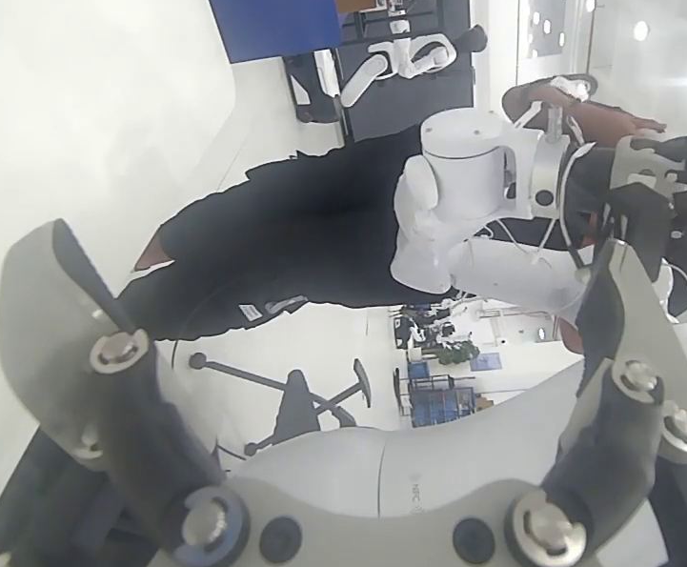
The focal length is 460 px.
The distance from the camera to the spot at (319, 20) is 712mm.
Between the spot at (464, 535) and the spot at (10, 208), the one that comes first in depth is the spot at (464, 535).
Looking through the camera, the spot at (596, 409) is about 79mm away.
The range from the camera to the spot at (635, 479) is 70mm.
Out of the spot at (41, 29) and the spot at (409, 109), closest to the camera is the spot at (41, 29).
